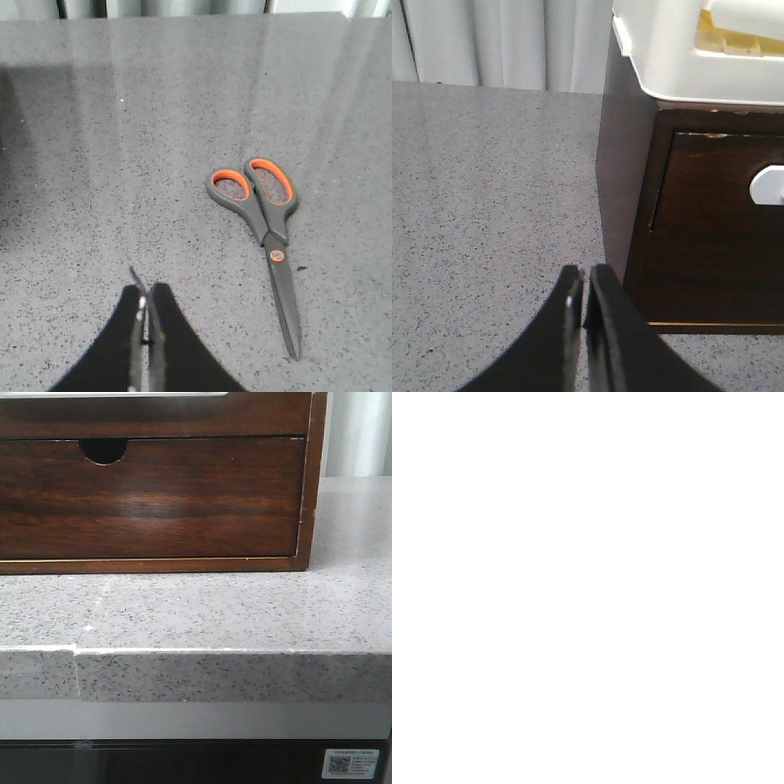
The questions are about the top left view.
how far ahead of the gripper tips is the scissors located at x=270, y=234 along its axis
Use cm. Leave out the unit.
21.6
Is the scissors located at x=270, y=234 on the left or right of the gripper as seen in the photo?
right
